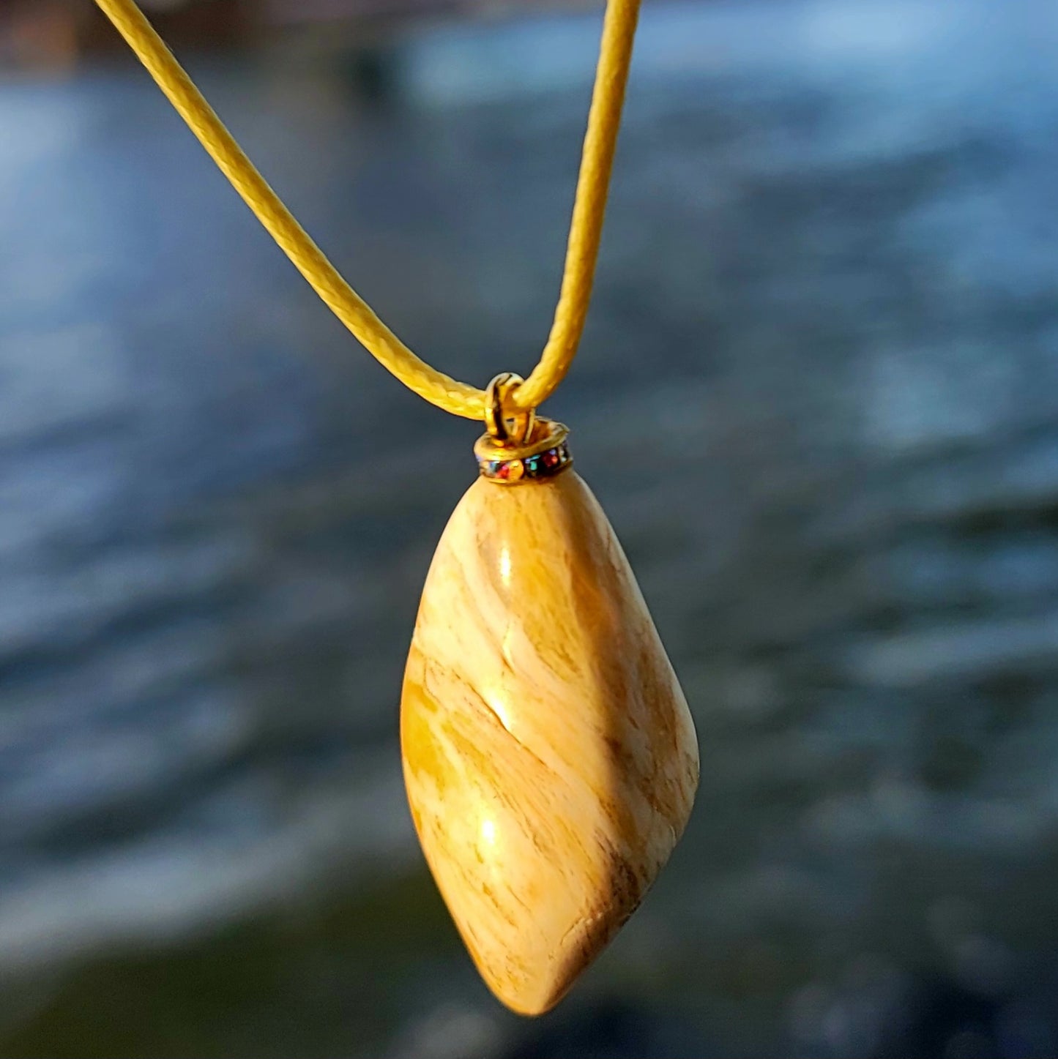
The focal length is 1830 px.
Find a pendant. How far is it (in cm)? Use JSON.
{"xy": [538, 720], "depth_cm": 11.5}
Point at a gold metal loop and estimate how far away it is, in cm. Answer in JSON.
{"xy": [504, 413], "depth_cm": 11.4}
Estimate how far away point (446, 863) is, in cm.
11.9
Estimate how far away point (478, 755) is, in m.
0.117
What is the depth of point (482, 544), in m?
0.116
